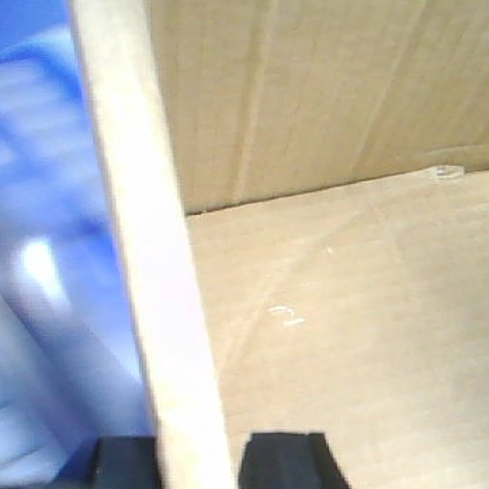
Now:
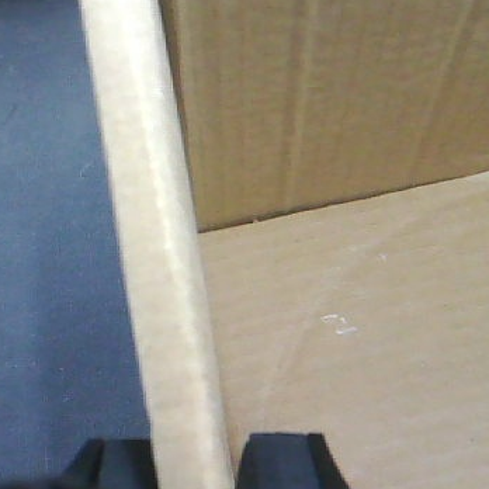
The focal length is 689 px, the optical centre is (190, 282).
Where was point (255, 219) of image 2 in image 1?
[204, 210]
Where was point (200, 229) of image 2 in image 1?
hidden
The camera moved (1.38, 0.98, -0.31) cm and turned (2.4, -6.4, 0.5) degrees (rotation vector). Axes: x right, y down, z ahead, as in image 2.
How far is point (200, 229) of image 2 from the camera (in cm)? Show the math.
Same point in image 1: hidden, so can't triangulate
Estimated depth ≈ 32.9 cm
